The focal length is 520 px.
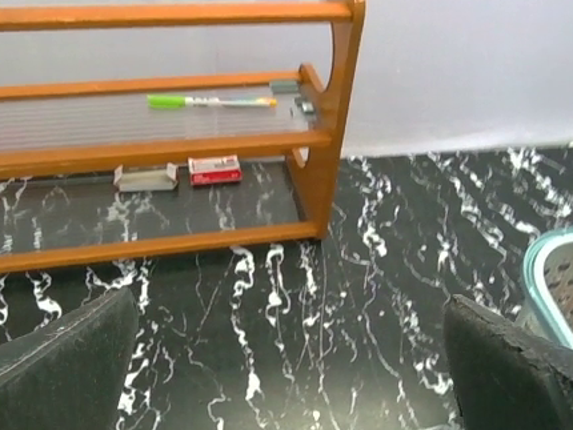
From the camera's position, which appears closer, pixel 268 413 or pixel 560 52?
pixel 268 413

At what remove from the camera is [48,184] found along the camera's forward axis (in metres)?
0.70

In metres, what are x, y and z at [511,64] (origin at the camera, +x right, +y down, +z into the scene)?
(0.331, -0.222, 0.772)

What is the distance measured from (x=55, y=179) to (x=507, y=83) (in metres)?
0.67

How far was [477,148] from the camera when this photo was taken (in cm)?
83.3

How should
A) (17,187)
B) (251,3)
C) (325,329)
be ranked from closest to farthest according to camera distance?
(251,3), (325,329), (17,187)

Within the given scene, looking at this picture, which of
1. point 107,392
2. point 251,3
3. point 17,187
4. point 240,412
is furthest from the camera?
point 17,187

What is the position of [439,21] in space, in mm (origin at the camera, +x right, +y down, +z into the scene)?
(205, -259, 709)

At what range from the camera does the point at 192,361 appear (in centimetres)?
52.2

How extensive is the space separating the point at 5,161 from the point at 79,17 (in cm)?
16.6

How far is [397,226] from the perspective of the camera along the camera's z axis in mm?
688

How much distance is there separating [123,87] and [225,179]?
0.18 meters

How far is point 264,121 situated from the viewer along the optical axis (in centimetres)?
57.0

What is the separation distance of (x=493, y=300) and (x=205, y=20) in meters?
0.44

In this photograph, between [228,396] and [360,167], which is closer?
[228,396]

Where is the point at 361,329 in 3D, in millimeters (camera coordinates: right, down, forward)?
(82, 125, 564)

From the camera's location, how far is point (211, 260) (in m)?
0.62

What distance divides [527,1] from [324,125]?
14.81 inches

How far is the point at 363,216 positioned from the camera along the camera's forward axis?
699 millimetres

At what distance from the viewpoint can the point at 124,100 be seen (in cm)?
58.6

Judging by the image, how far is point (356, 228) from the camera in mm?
680

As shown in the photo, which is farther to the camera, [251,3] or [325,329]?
[325,329]

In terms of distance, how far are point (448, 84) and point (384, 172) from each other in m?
0.16
